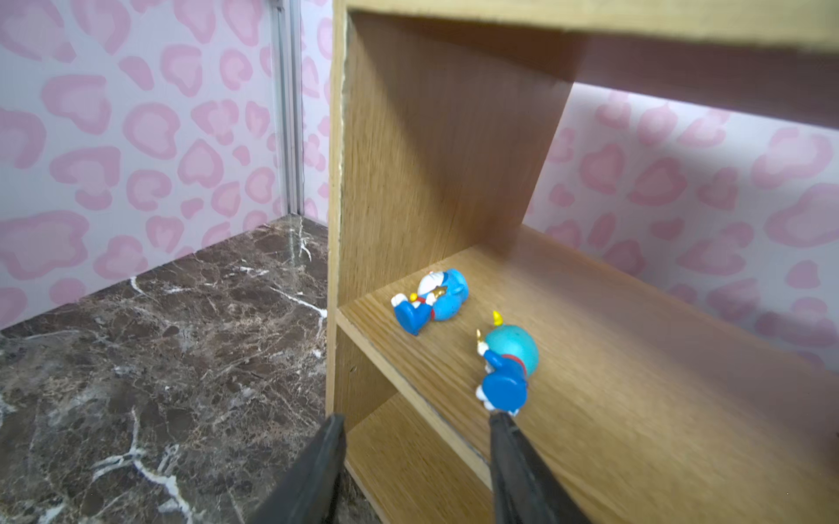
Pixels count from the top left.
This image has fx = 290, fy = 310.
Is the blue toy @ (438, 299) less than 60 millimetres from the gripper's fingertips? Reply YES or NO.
NO
